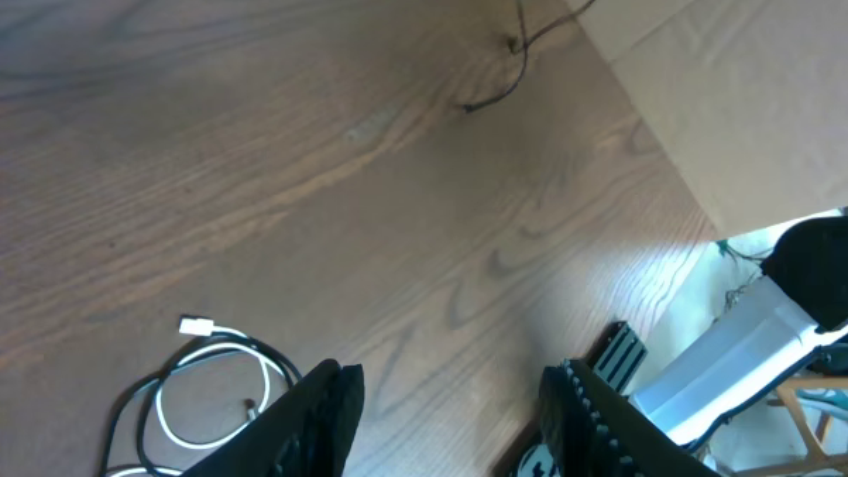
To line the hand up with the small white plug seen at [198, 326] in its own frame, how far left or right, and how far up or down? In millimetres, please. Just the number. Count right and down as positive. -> -237, 200
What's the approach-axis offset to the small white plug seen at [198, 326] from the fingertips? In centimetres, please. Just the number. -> 26.6
